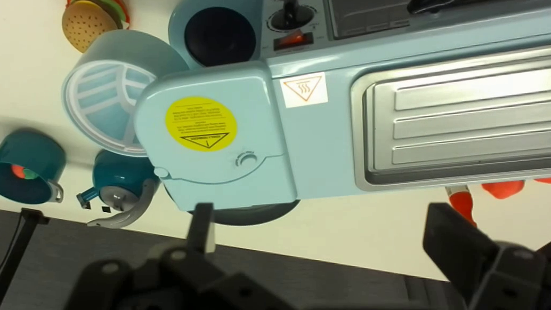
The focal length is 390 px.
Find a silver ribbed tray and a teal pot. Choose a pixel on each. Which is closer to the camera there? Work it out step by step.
Silver ribbed tray: pixel (480, 111), depth ≈ 32.0 cm
Teal pot: pixel (23, 165), depth ≈ 62.3 cm
Comparison: 32.0 < 62.3
Answer: silver ribbed tray
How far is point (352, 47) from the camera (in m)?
0.288
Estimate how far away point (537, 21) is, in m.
0.263
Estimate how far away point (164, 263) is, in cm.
11.2
